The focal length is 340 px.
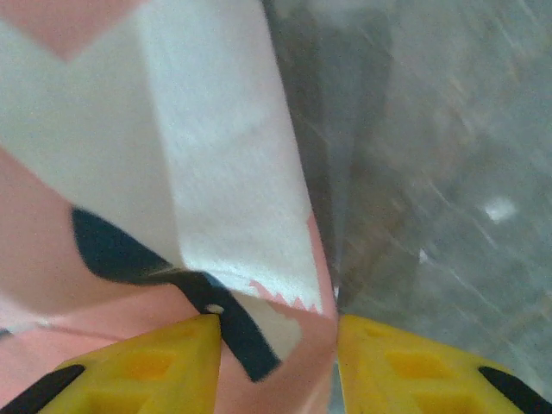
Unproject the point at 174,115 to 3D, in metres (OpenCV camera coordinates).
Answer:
(-0.024, -0.020, 0.077)

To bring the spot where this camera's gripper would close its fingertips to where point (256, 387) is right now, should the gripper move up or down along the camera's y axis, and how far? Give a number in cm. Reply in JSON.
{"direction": "down", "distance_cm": 2.3}

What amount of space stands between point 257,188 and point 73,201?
0.163ft

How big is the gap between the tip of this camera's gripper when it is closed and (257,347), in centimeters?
1.1

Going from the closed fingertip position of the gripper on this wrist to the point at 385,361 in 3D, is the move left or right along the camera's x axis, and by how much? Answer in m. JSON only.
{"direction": "right", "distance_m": 0.021}

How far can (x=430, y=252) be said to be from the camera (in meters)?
0.086

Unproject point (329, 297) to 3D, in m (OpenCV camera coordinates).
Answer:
(0.014, 0.025, 0.091)

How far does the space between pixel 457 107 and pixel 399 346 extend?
0.053 m

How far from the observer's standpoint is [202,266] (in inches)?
3.44

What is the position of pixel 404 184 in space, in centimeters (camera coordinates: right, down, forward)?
(3.0, -0.5, 8.0)

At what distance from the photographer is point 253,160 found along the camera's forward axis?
7.9 cm

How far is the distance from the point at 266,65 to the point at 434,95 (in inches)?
1.45

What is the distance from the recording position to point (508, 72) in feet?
0.228

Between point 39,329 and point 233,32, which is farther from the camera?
point 39,329

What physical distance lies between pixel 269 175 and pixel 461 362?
0.055m

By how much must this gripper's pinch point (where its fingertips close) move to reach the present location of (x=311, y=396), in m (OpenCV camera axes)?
(0.010, 0.025, 0.011)

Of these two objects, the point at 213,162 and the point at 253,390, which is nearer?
the point at 213,162

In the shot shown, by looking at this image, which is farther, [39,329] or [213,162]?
[39,329]

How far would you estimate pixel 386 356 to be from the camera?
0.226ft

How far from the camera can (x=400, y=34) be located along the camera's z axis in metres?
0.069

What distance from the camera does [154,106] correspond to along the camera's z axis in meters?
0.077

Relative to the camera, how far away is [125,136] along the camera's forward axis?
80mm

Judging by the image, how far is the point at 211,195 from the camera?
82 mm
